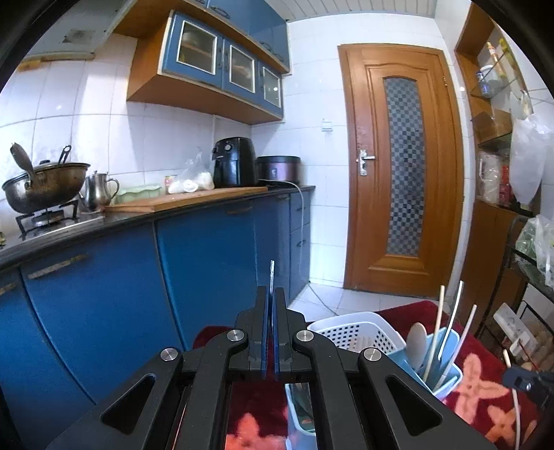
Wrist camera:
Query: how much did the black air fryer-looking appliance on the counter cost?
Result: can't tell from the photo
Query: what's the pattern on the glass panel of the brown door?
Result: it has a repeating diamond-like lattice pattern.
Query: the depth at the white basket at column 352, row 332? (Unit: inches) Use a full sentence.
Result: The estimated depth of the white basket at column 352, row 332 from the camera is 11.8 inches.
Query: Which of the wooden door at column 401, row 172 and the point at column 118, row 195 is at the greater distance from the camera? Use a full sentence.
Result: In terms of distance to the camera, between the wooden door at column 401, row 172 and the point at column 118, row 195 the larger belongs to the wooden door at column 401, row 172.
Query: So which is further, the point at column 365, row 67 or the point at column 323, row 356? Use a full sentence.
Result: Comparing the point at column 365, row 67 with the point at column 323, row 356, the object at greater depth is the point at column 365, row 67.
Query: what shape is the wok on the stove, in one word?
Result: round
